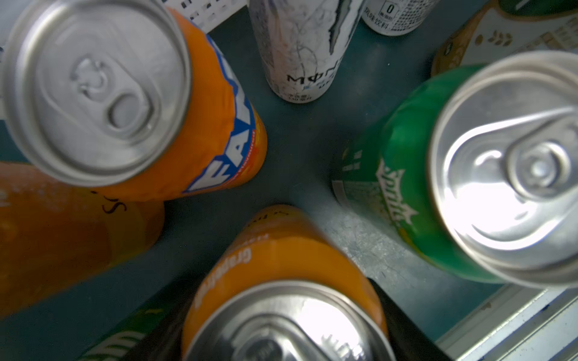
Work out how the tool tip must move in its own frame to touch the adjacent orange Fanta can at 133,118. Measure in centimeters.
4.0 centimetres left, 7.6 centimetres up and 0.9 centimetres back from the fingertips.
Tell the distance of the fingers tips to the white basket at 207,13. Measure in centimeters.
The fingertips are 19.4 centimetres from the white basket.
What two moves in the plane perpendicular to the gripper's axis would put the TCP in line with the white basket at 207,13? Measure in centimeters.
The sideways and vertical offset from the gripper's axis to the white basket at 207,13 is 6.2 centimetres left and 12.3 centimetres up.
